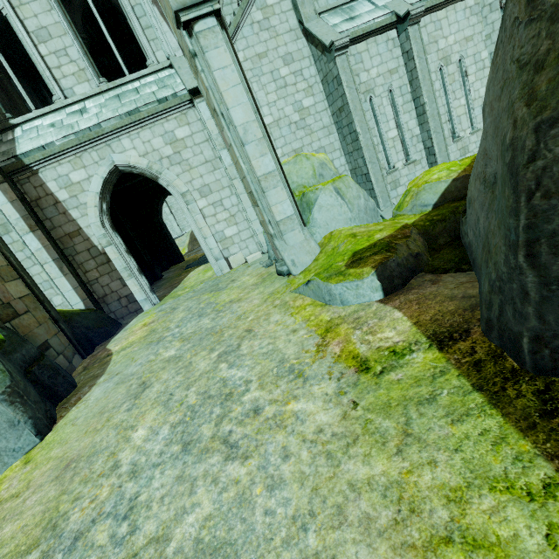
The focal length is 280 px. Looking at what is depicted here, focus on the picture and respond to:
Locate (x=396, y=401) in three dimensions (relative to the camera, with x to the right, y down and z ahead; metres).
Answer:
(1.03, 1.08, 2.47)

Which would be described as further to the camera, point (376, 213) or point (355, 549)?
point (376, 213)

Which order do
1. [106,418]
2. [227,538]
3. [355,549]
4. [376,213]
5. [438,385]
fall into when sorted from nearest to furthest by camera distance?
[355,549], [227,538], [438,385], [106,418], [376,213]

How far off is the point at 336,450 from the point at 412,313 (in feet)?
6.52

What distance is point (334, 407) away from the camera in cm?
270

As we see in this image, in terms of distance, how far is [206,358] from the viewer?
4.76 m

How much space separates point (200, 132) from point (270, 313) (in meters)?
7.55

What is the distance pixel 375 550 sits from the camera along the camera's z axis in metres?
1.63

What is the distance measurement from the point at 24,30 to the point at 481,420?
46.2ft

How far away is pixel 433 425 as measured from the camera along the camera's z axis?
214 cm

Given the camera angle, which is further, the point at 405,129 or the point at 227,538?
the point at 405,129

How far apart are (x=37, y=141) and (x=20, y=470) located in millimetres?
9106

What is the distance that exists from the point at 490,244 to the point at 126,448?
479 centimetres

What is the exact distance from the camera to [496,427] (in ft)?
6.40

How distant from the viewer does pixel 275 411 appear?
2.96m

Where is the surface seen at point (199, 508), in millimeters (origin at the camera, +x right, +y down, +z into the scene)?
(-665, 1907, 2324)

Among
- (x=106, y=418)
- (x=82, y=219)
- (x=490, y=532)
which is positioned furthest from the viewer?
(x=82, y=219)

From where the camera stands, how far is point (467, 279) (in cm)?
379

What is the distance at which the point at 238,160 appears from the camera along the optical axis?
6.96 metres

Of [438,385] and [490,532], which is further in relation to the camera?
[438,385]

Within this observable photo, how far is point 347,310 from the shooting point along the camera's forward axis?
4258mm

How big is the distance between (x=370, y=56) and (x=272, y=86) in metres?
3.89

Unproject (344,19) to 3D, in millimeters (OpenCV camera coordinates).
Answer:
(2414, -9638, 10367)
